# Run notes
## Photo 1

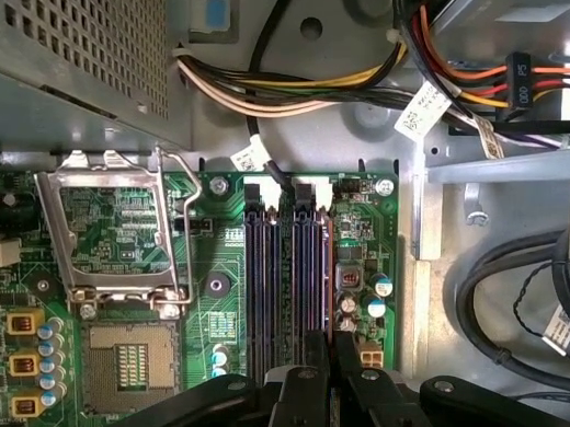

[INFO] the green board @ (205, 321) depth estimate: 7.5in
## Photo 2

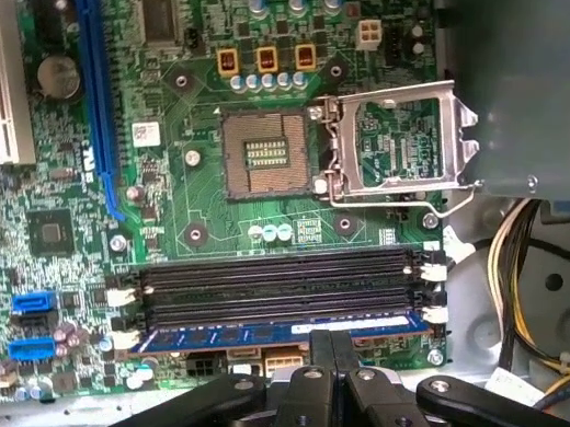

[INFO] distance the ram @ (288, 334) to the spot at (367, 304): 1.7in
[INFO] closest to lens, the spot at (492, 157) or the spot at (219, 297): the spot at (492, 157)
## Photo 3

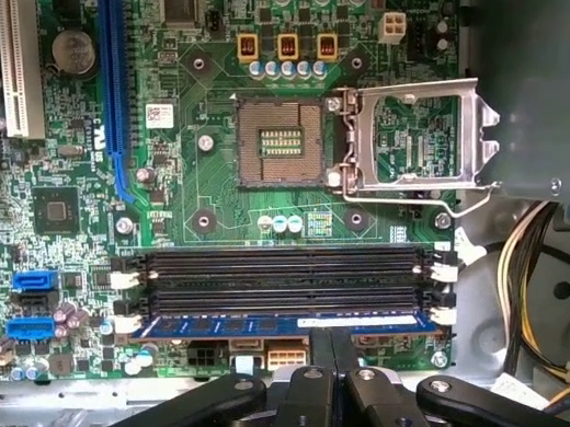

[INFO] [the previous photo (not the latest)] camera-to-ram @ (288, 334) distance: 7.8in
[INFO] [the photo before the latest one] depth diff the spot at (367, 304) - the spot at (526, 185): 2.4in
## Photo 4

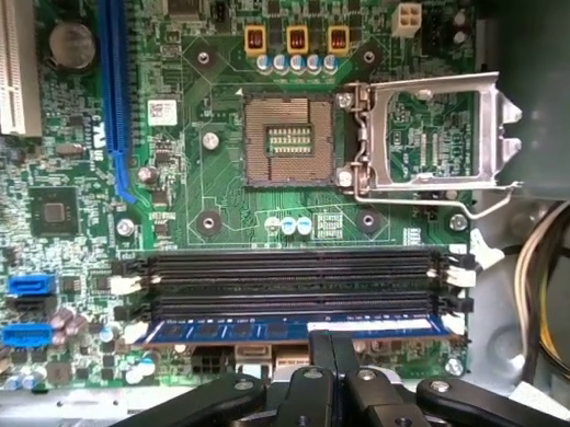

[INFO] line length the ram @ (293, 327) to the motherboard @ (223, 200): 2.6in
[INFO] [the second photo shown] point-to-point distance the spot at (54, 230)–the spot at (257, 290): 4.1in
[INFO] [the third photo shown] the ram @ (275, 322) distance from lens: 7.9in
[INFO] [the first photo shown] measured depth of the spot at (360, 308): 7.4in
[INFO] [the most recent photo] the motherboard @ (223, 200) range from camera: 8.0in
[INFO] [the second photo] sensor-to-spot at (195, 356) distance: 8.5in
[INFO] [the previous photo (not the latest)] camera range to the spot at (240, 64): 8.2in
